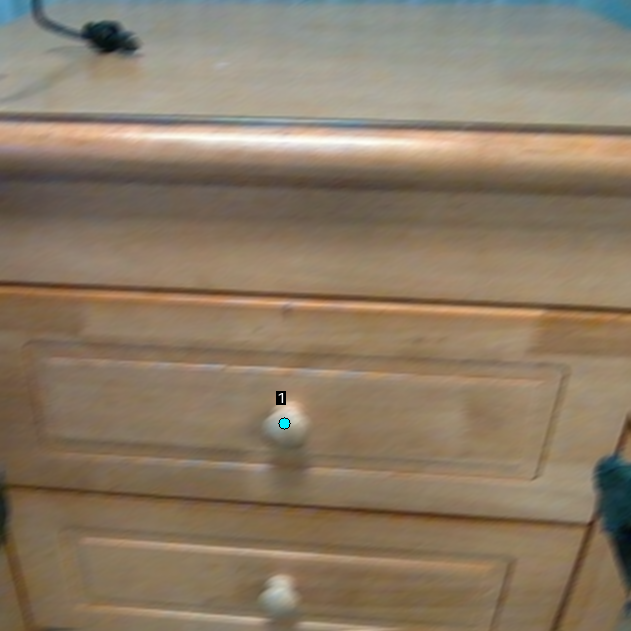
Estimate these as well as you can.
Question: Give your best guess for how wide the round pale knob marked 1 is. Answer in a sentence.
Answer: That'd be about 0.025 meters.

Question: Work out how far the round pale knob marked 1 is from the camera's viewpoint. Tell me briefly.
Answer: Close to 0.400 meters.

